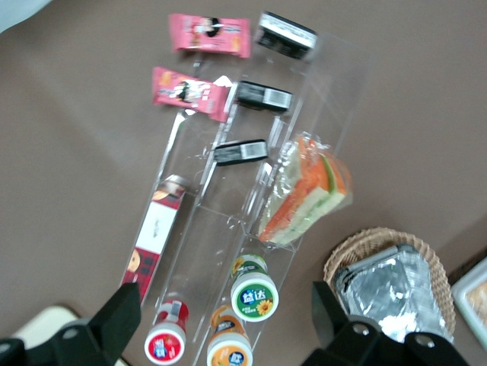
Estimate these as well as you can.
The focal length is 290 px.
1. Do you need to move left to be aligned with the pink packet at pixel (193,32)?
Yes
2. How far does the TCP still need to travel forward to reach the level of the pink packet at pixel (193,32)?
12.7 in ahead.
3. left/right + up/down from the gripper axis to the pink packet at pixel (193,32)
It's 2.9 in left and 9.6 in up.
